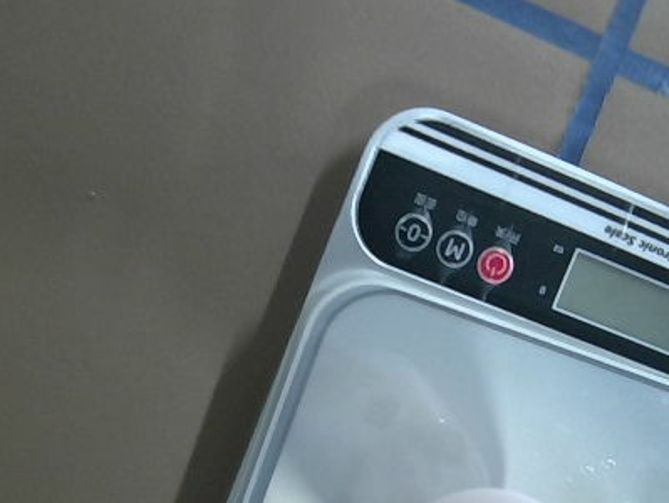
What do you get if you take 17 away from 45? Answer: 28
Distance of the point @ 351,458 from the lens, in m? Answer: 0.236 m
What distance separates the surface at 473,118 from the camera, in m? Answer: 0.269 m
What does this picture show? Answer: It shows part of a white and black electronic scale, seen upside down, with three round buttons and a blank-looking display, on a brown surface with blue tape strips.
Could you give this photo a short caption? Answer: Electronic scale on a brown surface
